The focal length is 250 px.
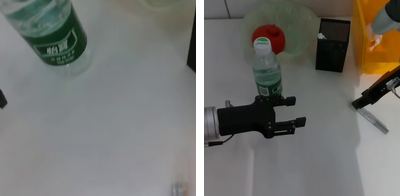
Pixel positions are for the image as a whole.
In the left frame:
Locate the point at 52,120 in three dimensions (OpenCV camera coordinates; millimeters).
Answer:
(-50, 24, 275)

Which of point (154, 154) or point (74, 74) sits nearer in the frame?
point (154, 154)

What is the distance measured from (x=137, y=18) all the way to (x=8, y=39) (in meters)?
0.174

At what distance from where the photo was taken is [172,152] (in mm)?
232

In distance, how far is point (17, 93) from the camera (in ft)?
0.987

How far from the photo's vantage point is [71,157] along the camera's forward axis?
9.95 inches

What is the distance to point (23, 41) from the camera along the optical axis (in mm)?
339

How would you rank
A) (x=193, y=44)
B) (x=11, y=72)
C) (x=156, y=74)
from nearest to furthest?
(x=193, y=44)
(x=156, y=74)
(x=11, y=72)

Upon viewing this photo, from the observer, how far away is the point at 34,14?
198 millimetres

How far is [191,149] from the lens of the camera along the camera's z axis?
0.229 meters

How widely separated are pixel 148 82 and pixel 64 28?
4.21 inches

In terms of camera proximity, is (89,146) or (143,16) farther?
(143,16)

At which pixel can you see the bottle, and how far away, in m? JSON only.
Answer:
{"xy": [57, 38], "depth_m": 0.223}

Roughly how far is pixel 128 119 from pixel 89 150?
0.050m

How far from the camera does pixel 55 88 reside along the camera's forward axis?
29.1 centimetres

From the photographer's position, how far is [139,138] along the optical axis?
24.4cm

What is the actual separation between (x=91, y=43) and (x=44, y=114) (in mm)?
103

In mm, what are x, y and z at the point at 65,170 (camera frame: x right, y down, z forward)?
(-32, 72, 249)
